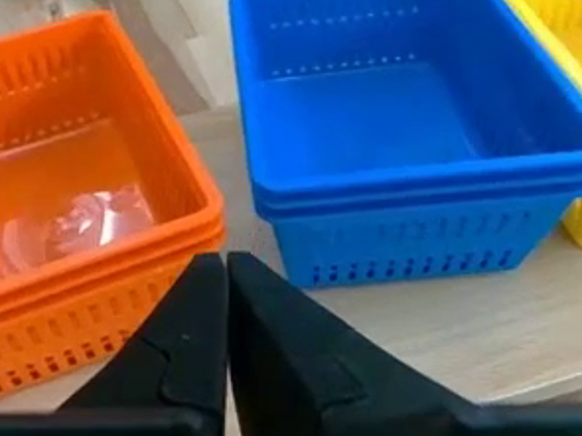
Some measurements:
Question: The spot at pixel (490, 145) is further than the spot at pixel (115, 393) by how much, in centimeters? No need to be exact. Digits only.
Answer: 23

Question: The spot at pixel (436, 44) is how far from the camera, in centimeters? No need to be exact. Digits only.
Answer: 34

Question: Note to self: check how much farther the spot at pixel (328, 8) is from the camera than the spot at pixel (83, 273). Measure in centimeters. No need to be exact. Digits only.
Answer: 14

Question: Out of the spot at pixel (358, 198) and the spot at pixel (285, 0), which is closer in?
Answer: spot at pixel (358, 198)

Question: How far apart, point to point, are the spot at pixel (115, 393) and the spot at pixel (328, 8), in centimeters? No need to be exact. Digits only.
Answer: 30

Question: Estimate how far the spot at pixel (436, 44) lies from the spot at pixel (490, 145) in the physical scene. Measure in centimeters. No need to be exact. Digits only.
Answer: 7

